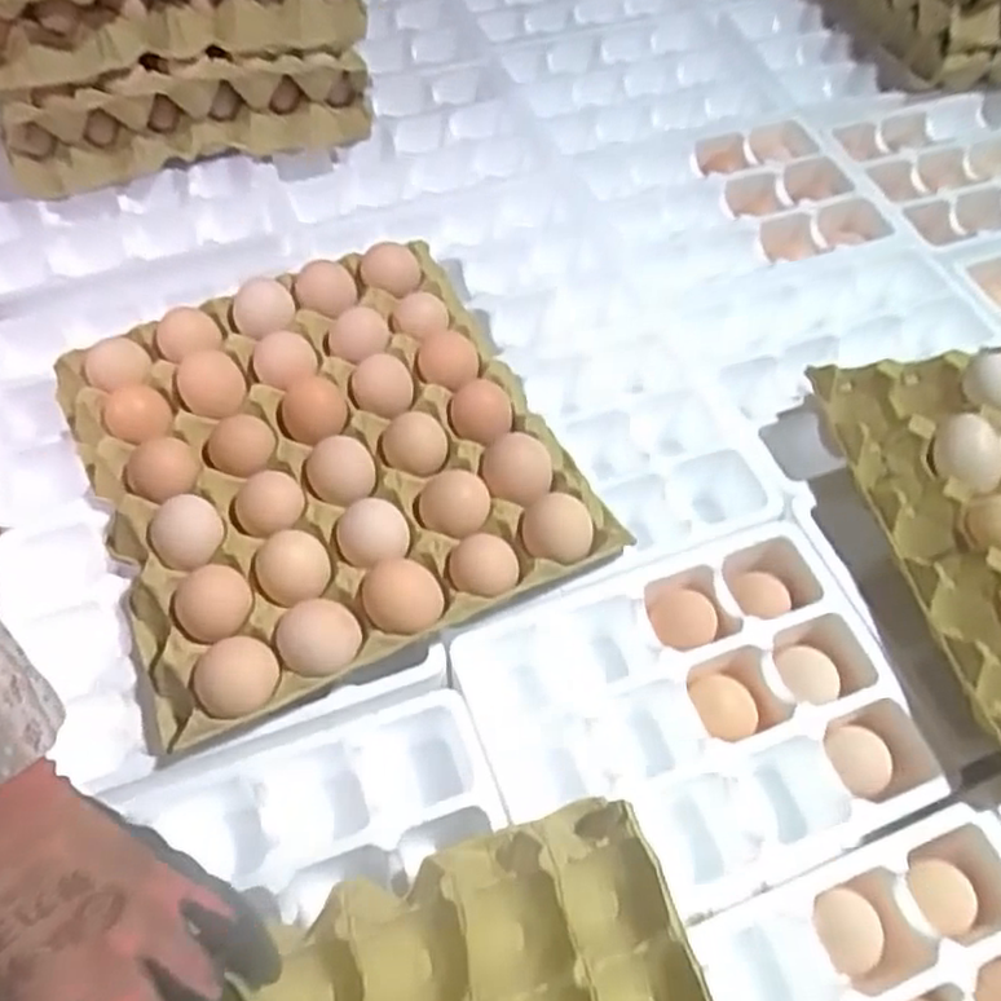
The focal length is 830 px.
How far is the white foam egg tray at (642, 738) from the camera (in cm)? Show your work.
Opposite edges: (505, 811), (878, 642)
Physical size ≈ 24.8 cm
Apparent size = √((878 - 505)² + (811 - 642)²) = 409 px
Depth = focal length × physical size / apparent size = 830 × 24.8 / 409 = 50.3 cm
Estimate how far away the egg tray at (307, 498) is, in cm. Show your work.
Opposite edges: (155, 743), (630, 533)
Physical size ≈ 32.6 cm
Apparent size = √((630 - 155)² + (743 - 533)²) = 519 px
Depth = focal length × physical size / apparent size = 830 × 32.6 / 519 = 52.1 cm
